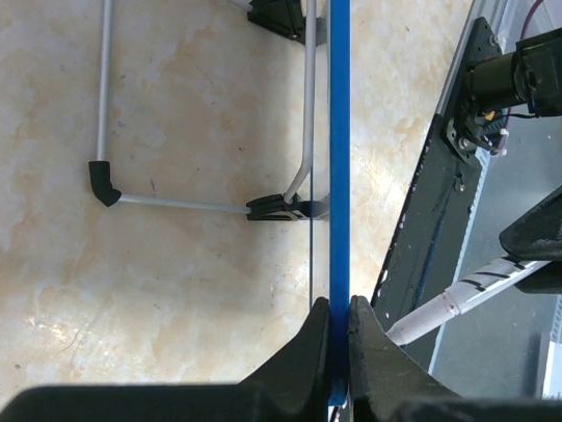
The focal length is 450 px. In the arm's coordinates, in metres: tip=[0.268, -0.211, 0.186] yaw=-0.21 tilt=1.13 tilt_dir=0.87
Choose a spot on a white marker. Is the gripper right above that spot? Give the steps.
White marker: pixel (494, 278)
Where the gripper would land: (141, 291)
Error right in the picture ≈ 0.033 m
Error up in the picture ≈ 0.009 m
Picture right, in the arm's axes = (cos(yaw), sin(yaw)) = (cos(-0.21), sin(-0.21)) = (0.978, -0.208)
Picture up, in the arm's axes = (-sin(yaw), cos(yaw)) = (0.208, 0.978)
Move = error right · picture right + error up · picture up = 0.033 · (0.978, -0.208) + 0.009 · (0.208, 0.978) = (0.034, 0.002) m
Goal = tip + move = (0.268, -0.211) + (0.034, 0.002) = (0.302, -0.209) m
Length of the move = √(0.034² + 0.002²) = 0.034 m
Lined up (within 0.02 m)? 0.034 ≥ 0.02, so no
